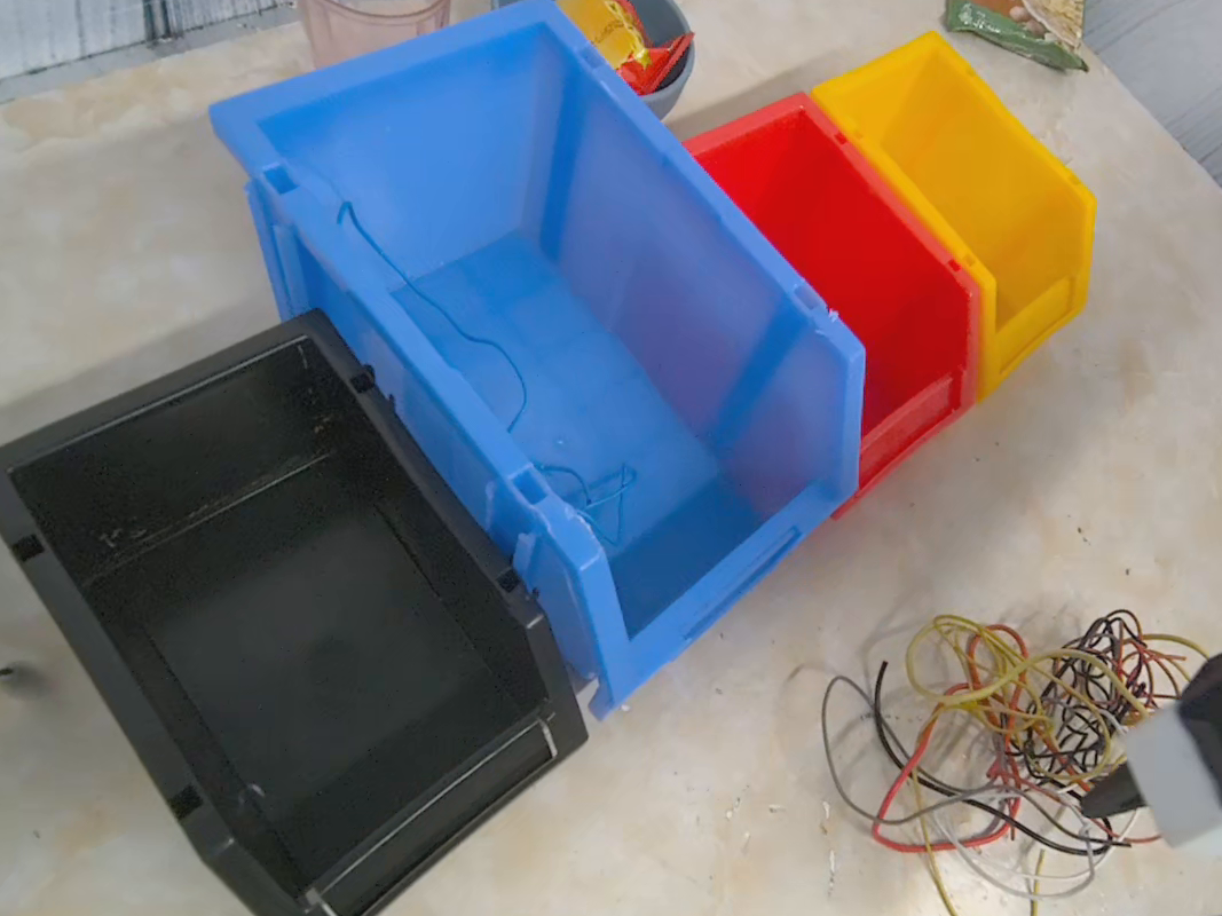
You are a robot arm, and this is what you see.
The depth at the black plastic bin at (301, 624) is 312 mm.
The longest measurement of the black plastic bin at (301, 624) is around 179 mm.
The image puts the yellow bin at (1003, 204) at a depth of 470 mm.
